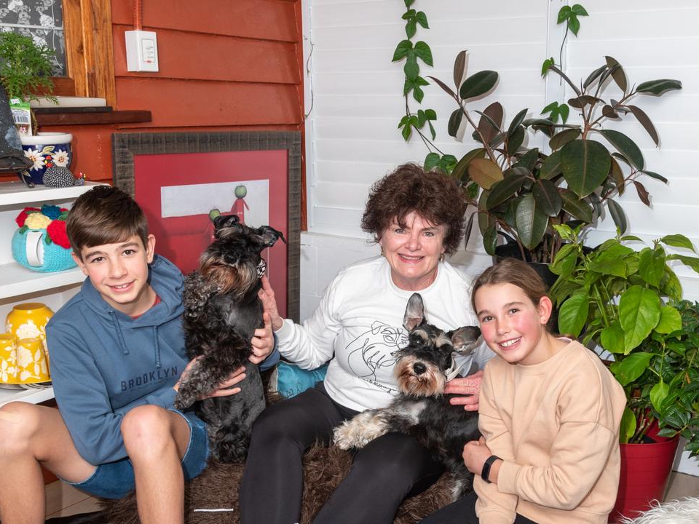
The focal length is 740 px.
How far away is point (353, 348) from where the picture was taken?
242cm

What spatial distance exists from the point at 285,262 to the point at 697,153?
1.98 metres

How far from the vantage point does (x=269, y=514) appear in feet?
6.69

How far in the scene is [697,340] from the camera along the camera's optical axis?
2409mm

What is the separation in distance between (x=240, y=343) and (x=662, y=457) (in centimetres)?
148

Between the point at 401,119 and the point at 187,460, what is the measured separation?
6.22 ft

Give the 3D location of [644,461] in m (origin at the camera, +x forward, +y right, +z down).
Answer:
(2.49, 1.00, 0.68)

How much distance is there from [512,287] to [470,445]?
1.63 feet

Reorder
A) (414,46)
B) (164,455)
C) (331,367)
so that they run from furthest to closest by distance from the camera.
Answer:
(414,46) > (331,367) > (164,455)

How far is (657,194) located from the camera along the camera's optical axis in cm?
293

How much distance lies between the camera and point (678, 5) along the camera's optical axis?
2.77 m

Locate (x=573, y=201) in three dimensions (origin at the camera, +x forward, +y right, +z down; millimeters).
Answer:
(2679, 818, -222)

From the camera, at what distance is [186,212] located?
3230 mm

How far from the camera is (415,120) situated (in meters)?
3.38

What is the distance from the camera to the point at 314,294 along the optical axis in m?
3.87

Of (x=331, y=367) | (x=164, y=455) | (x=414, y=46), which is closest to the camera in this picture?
(x=164, y=455)

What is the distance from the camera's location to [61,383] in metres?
2.09

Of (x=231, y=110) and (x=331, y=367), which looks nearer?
(x=331, y=367)

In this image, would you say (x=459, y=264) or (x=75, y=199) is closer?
(x=75, y=199)

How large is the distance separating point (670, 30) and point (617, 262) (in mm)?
1075

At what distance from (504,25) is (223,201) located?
147 cm

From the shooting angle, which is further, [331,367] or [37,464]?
[331,367]

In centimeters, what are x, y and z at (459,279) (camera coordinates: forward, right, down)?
(245, 37, 6)
